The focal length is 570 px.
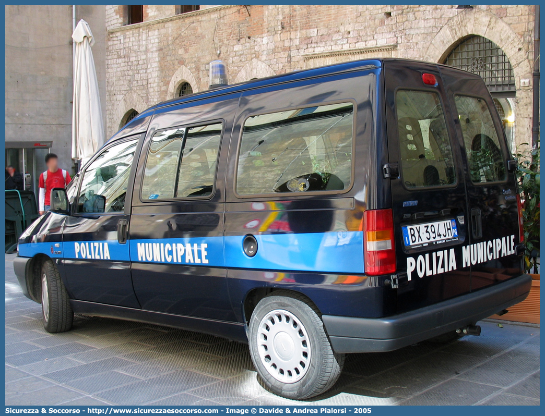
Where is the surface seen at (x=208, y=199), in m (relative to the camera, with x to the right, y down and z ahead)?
(-0.46, -0.06, 4.06)

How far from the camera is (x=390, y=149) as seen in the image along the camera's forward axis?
10.8 feet

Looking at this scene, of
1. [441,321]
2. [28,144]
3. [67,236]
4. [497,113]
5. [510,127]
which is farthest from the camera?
[28,144]

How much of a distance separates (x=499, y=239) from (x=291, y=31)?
1144 centimetres

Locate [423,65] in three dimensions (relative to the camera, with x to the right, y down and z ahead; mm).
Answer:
(970, -913, 3639)

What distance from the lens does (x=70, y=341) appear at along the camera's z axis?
5336mm

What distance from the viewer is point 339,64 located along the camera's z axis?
350 centimetres

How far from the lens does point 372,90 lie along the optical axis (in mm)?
3303

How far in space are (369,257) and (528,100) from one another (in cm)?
925

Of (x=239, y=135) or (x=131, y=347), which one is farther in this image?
(x=131, y=347)

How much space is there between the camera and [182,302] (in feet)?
14.0

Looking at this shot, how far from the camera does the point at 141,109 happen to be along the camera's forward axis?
715 inches

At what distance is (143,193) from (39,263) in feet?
6.62

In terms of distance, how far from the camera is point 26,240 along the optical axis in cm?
583

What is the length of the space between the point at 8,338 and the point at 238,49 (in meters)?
11.6

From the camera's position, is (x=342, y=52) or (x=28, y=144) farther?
(x=28, y=144)

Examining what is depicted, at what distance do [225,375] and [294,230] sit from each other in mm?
1383

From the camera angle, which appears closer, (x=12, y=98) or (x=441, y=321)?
(x=441, y=321)

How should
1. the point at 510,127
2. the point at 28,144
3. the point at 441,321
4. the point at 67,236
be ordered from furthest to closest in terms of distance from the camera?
the point at 28,144, the point at 510,127, the point at 67,236, the point at 441,321

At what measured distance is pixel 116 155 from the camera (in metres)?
5.04

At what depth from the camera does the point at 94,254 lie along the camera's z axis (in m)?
4.96

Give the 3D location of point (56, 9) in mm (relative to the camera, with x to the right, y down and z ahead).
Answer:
(-6971, -6432, 18312)

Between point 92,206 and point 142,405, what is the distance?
2105 mm
